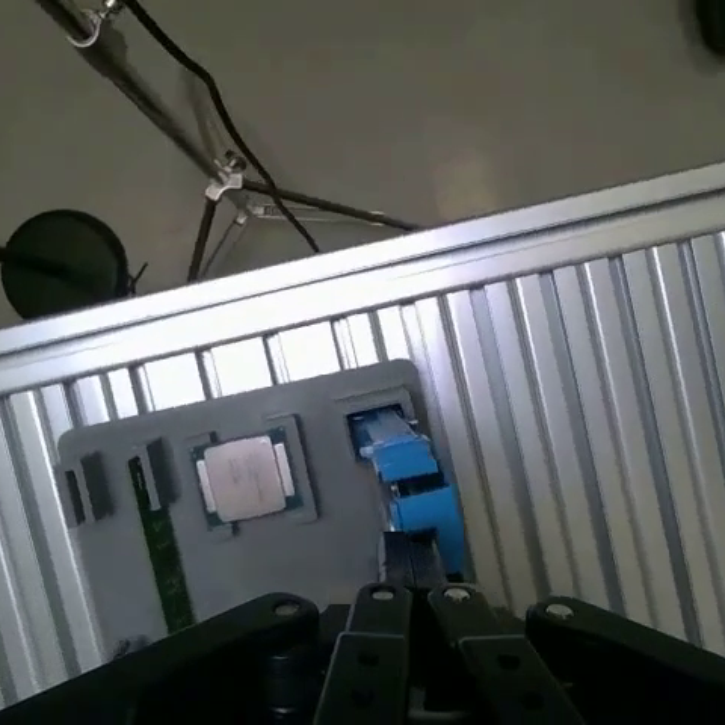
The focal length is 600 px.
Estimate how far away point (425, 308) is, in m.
0.338
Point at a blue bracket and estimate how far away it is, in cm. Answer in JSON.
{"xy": [423, 505], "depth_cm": 17.9}
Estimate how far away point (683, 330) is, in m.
0.338
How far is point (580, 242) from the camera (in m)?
0.338
